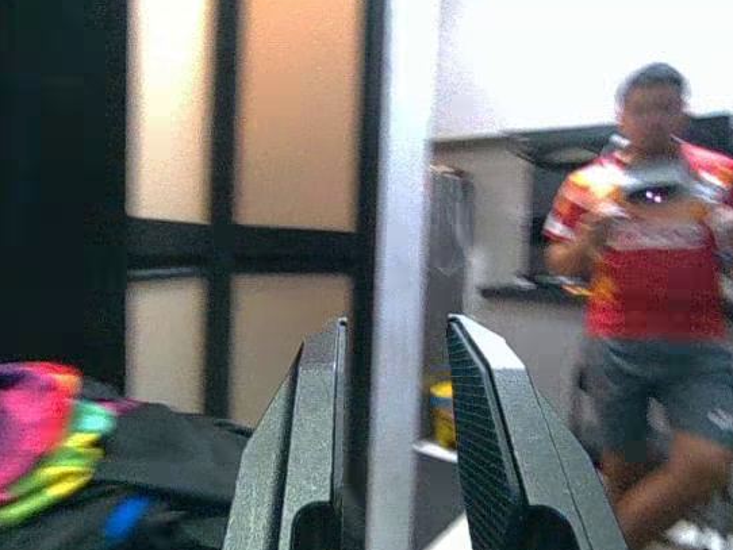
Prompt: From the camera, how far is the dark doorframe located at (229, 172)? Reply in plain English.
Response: The depth is 895 mm.

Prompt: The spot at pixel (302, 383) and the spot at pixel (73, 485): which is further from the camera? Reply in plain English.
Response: My answer is the spot at pixel (73, 485).

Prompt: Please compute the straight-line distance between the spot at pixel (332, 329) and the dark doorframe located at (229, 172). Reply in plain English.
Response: My estimate is 844 mm.

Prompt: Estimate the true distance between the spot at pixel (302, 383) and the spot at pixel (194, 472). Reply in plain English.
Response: Approximately 187 mm.

